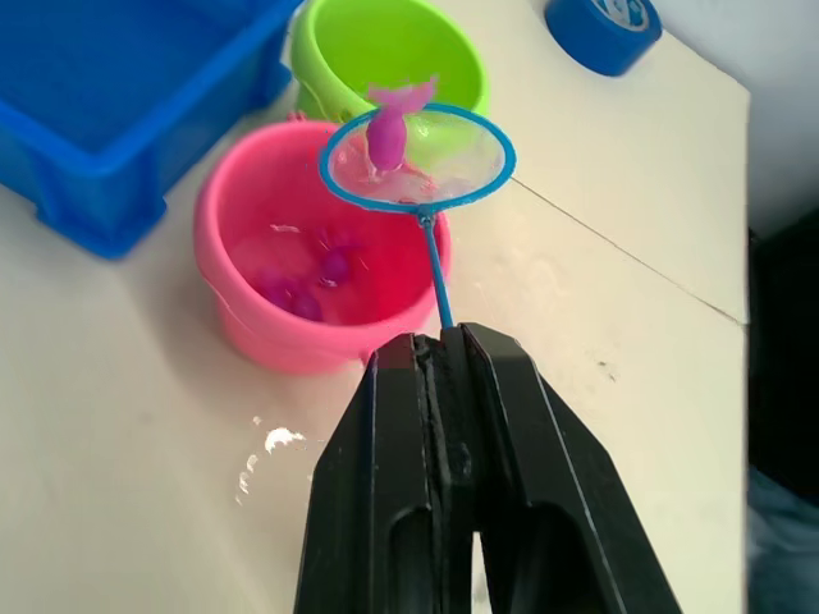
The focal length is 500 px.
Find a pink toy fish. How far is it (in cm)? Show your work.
Location: (388, 128)
Edge pixels: (399, 166), (402, 87)
Size in pixels = sqrt((402 - 399)**2 + (166 - 87)**2) = 79 px
Real size ~ 3.4 cm
Depth = focal length * real size / size in pixels = 500 * 3.4 / 79 = 21.5 cm
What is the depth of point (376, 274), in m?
0.292
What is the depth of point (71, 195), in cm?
22.9
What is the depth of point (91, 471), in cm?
23.2
